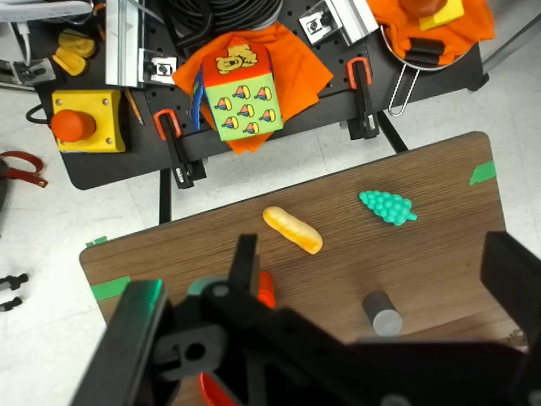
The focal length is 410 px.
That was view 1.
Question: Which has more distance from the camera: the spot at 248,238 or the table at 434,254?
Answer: the table at 434,254

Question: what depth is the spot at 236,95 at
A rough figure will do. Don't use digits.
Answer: five hundred twenty-five millimetres

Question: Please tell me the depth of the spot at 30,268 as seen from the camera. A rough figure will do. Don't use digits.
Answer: one thousand three hundred sixty-three millimetres

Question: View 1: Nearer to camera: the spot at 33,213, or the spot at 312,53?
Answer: the spot at 312,53

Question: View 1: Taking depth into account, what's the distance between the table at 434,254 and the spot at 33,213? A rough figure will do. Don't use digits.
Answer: one thousand two hundred millimetres

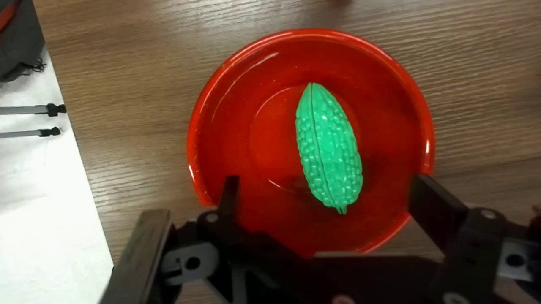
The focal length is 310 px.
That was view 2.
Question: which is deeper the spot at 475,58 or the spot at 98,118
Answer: the spot at 98,118

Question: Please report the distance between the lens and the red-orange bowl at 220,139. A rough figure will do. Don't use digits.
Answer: two hundred forty-four millimetres

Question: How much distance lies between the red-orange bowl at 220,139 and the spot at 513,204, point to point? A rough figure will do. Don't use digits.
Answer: two hundred forty-four millimetres

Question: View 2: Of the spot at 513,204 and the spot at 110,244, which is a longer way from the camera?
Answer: the spot at 110,244

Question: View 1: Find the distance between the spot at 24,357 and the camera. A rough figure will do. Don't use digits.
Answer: one thousand four hundred thirty-seven millimetres

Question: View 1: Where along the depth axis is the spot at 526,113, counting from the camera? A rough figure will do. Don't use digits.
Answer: one thousand two hundred fifteen millimetres

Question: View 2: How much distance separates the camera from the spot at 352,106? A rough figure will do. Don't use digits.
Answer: two hundred forty millimetres

